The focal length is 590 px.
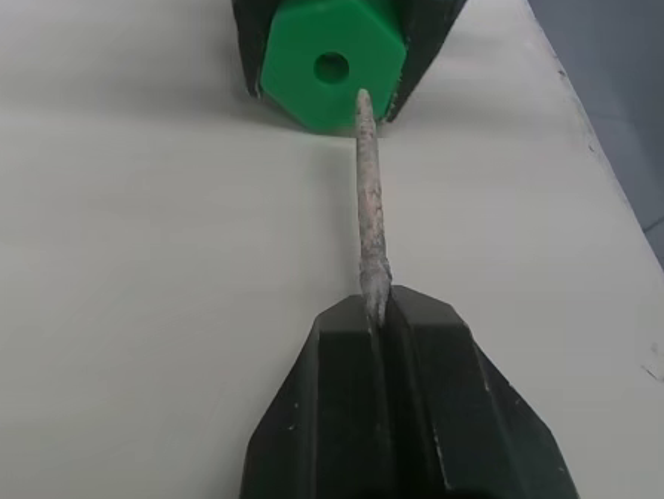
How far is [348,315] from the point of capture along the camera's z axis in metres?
0.08

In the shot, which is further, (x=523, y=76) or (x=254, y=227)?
(x=523, y=76)

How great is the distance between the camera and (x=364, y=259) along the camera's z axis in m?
0.10

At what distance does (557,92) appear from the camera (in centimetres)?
16.6

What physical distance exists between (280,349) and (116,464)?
0.100ft

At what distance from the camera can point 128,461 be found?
0.08 metres

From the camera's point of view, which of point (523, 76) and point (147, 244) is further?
point (523, 76)

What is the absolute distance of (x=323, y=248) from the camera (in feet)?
0.38

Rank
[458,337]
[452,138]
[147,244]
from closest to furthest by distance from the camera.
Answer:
1. [458,337]
2. [147,244]
3. [452,138]

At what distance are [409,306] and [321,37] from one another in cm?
6.4

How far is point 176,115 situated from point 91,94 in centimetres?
2.0

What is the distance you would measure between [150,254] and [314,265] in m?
0.03

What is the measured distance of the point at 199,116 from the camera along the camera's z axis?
134mm

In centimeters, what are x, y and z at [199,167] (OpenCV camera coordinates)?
(-2.8, -1.7, 12.4)

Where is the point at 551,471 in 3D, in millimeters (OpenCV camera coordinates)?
(23, 23, 61)

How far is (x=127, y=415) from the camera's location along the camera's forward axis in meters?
0.09

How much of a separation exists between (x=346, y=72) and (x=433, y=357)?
7.5 centimetres

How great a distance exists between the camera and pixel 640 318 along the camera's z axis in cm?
11.7

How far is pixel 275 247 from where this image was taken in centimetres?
11.3

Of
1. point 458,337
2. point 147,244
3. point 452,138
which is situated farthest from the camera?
point 452,138

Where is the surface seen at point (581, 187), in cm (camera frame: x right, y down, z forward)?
(6.0, -1.5, 14.1)

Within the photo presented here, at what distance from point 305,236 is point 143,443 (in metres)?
0.05

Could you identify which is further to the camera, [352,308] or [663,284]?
[663,284]
